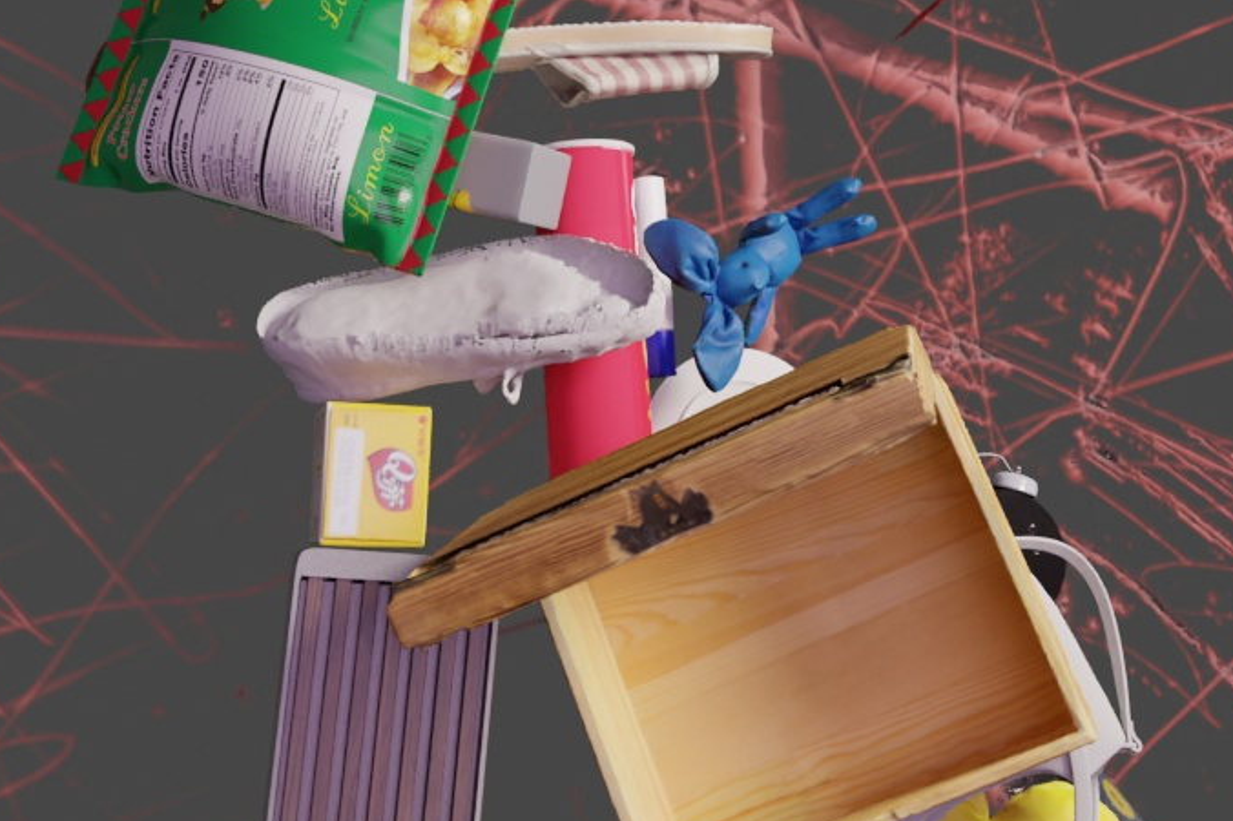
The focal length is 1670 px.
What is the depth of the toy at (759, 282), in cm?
111.4
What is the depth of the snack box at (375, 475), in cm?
100.6
